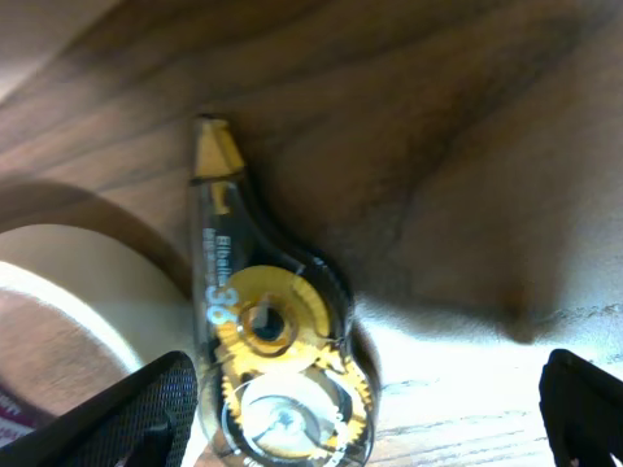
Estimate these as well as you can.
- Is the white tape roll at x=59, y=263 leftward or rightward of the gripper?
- It's left for the white tape roll at x=59, y=263.
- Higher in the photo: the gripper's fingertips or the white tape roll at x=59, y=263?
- In the photo, the white tape roll at x=59, y=263 appears higher than the gripper's fingertips.
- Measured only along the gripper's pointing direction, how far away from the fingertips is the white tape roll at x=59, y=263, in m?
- About 0.016 metres.
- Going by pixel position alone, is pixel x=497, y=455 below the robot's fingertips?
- Yes.
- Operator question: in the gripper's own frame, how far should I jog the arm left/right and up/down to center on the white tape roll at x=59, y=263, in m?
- It's 0.074 metres to the left and 0.022 metres up in the gripper's frame.
